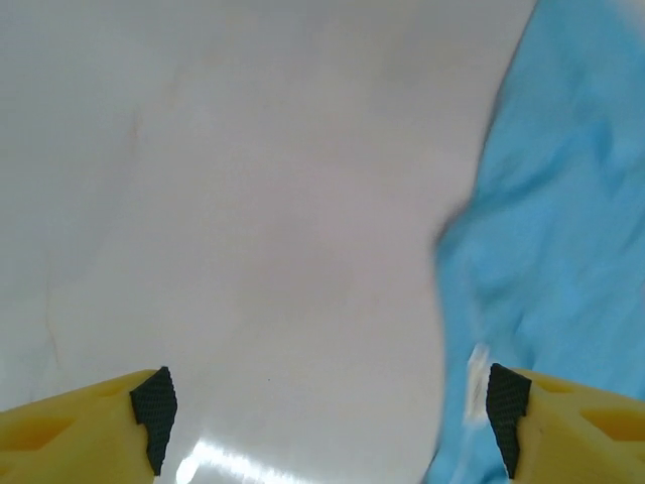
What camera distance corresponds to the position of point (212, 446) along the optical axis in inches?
10.06

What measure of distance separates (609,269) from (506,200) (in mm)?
90

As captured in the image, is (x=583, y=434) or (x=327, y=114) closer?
(x=583, y=434)

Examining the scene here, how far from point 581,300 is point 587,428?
0.252 meters

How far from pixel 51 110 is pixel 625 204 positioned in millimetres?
385

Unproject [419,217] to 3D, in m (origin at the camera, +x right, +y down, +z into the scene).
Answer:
(0.064, -0.016, 0.264)

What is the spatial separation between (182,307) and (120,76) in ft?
0.493

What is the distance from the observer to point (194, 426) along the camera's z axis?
25.5cm

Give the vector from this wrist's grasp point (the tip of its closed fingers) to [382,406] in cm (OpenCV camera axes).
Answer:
(3.8, 7.6, 17.1)

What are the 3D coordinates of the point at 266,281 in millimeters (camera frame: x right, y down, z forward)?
(-36, 26, 257)

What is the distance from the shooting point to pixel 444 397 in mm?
267

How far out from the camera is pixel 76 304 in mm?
247

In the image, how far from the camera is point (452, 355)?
0.872 ft

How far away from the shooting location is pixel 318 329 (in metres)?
0.260

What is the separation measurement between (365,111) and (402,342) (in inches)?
6.10

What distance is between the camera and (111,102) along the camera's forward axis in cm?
24.6

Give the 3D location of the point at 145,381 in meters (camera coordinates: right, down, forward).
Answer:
(-0.037, 0.029, 0.083)

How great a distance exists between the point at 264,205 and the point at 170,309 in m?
0.089

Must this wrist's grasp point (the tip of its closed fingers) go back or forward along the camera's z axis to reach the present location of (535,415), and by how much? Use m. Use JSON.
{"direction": "back", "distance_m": 0.020}

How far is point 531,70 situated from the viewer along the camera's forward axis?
0.880 ft

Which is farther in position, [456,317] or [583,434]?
[456,317]

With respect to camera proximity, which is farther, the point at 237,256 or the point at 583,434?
the point at 237,256

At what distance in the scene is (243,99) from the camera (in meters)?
0.253

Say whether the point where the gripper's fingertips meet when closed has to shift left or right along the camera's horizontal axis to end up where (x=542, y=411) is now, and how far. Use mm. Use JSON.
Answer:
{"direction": "right", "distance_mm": 38}

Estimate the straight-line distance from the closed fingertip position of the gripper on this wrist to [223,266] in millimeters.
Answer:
174
